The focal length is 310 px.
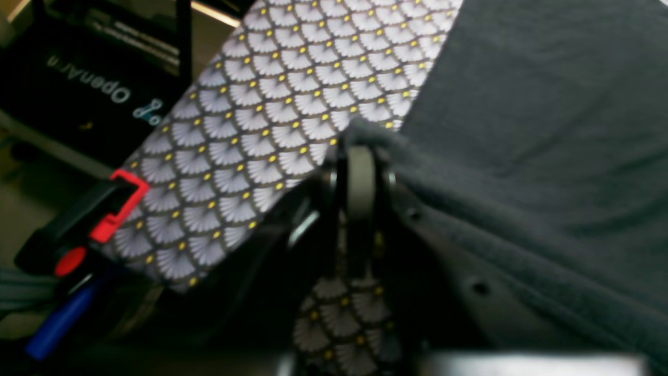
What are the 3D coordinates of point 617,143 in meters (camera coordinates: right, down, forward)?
(0.276, -0.043, 0.286)

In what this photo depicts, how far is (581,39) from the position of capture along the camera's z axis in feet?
1.07

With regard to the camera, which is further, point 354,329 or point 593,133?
point 593,133

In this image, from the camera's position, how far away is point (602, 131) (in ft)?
0.95

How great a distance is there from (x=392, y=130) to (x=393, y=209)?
0.21 m

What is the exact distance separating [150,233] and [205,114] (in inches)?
4.50

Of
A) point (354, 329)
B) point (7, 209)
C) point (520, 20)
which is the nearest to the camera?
point (354, 329)

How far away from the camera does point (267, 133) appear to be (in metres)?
0.29

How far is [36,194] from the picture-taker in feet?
3.83

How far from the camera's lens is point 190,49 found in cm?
68.3

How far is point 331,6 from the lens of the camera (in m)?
0.34

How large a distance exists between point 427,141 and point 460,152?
32 mm

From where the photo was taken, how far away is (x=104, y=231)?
0.25 meters

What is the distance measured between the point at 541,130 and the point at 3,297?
0.84m

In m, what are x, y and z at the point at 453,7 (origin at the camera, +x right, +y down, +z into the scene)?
(0.135, -0.203, 0.341)

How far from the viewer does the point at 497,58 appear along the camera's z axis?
31.6 centimetres

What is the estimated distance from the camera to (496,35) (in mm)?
327

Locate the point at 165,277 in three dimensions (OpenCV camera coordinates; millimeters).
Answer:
(-131, 70, 248)

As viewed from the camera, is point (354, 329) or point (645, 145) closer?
point (354, 329)

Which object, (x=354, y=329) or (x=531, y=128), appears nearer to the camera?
(x=354, y=329)

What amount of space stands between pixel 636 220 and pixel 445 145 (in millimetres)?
183

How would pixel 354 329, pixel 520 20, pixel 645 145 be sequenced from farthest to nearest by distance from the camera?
pixel 520 20 > pixel 645 145 > pixel 354 329
